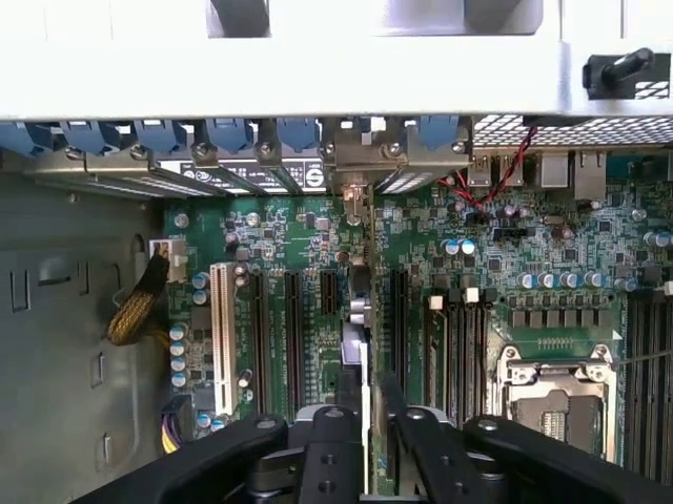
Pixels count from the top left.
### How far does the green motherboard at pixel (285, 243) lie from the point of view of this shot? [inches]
The camera is 9.5 inches from the green motherboard at pixel (285, 243).

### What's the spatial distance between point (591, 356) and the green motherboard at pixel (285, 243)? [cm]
They're about 19.6 centimeters apart.

